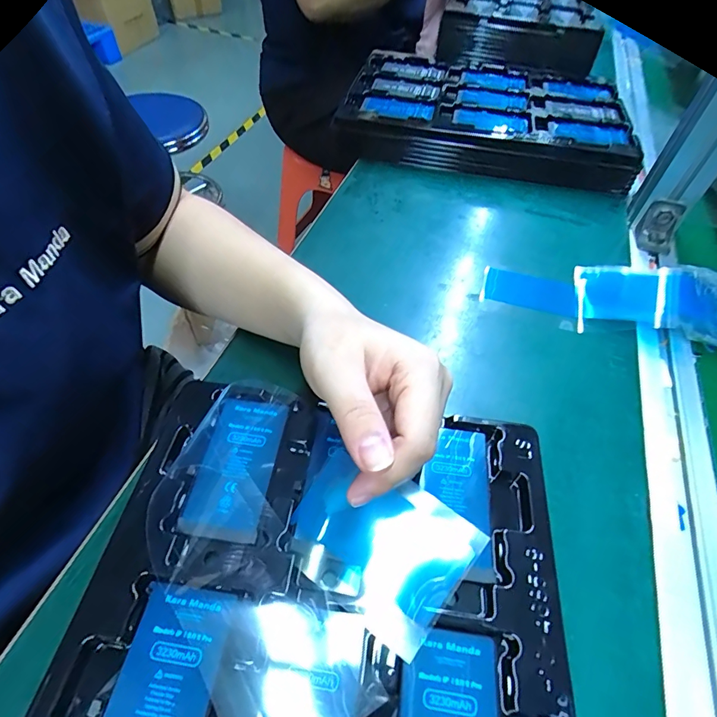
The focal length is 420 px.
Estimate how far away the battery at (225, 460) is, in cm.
25.0
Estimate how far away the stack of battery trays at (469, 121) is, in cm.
55.2
